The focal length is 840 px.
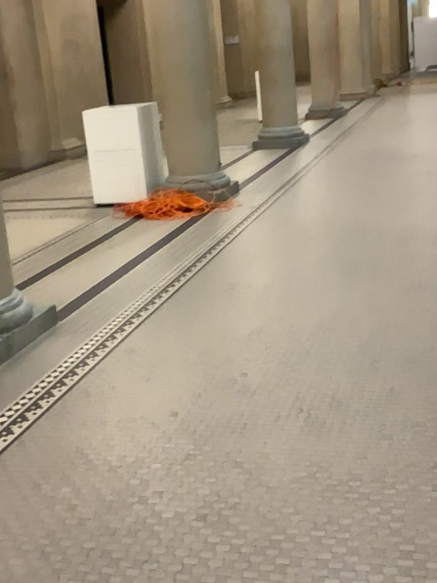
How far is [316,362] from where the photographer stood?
3.98 m

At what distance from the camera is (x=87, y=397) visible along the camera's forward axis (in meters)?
3.84

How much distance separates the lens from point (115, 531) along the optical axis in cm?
277

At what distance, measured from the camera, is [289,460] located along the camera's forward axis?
3.12 meters

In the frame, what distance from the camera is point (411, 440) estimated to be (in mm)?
3164

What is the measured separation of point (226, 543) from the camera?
2657 millimetres

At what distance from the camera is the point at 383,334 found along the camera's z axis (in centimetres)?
424

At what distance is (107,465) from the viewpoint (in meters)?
3.22

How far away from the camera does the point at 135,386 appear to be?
12.9 feet
